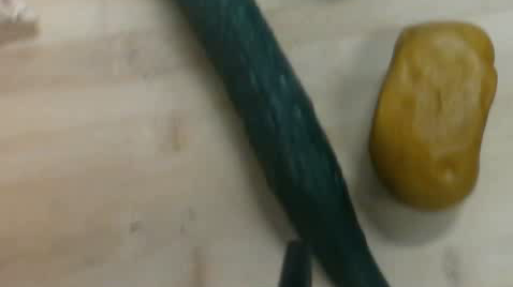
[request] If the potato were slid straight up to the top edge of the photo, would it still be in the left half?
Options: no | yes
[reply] no
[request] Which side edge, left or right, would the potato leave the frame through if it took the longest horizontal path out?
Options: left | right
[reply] left
